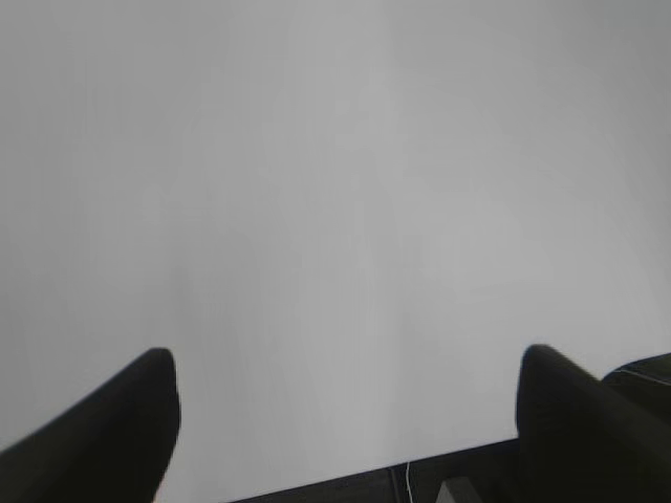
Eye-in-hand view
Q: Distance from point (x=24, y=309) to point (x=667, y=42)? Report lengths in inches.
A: 16.9 inches
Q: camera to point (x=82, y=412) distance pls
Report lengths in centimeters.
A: 9.0 centimeters
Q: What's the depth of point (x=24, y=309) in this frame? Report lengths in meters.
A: 0.326 meters
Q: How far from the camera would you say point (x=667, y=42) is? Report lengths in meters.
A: 0.315 meters
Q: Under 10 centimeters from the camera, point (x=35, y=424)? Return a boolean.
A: false
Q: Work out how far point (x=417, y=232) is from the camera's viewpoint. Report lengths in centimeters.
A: 31.2 centimeters
